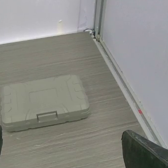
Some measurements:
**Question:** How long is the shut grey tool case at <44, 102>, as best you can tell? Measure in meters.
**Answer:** 0.201 meters

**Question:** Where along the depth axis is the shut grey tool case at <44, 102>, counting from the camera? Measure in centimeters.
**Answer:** 48.9 centimeters

